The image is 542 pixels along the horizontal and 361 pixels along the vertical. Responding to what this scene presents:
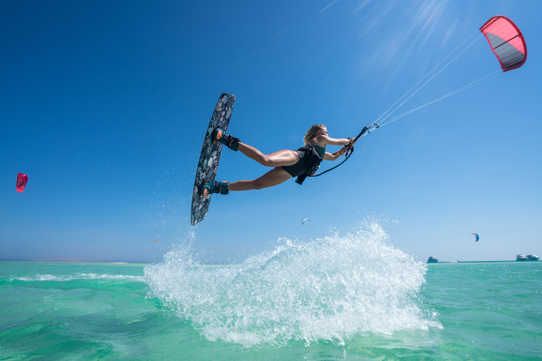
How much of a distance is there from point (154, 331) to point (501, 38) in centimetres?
989

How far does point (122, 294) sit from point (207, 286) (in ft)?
13.7

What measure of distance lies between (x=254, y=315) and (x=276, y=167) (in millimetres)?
2677

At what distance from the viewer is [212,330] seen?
13.2ft

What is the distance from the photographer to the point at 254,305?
4581mm

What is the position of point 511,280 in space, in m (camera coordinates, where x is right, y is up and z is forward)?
(10.98, -4.57, 11.65)

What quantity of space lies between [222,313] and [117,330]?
1.81m

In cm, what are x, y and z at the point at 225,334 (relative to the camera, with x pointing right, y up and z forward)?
(-71, -239, 389)

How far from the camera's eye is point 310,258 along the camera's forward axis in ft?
18.5

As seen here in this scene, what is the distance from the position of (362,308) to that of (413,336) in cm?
84

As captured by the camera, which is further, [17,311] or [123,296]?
[123,296]

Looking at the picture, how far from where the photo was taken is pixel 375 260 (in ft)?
17.7

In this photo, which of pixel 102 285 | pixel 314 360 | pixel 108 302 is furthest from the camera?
pixel 102 285

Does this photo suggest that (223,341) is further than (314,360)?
Yes

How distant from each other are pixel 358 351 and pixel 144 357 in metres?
2.72

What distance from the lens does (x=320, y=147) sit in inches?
204

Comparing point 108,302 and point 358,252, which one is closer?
point 358,252

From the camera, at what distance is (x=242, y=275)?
19.0 ft

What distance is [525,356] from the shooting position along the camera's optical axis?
343cm

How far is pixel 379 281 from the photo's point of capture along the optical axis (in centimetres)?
511

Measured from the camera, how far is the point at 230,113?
17.3 ft

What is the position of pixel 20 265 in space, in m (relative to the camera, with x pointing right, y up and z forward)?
(-33.73, -11.34, 32.85)

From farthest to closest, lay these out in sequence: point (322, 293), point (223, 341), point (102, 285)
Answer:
point (102, 285)
point (322, 293)
point (223, 341)
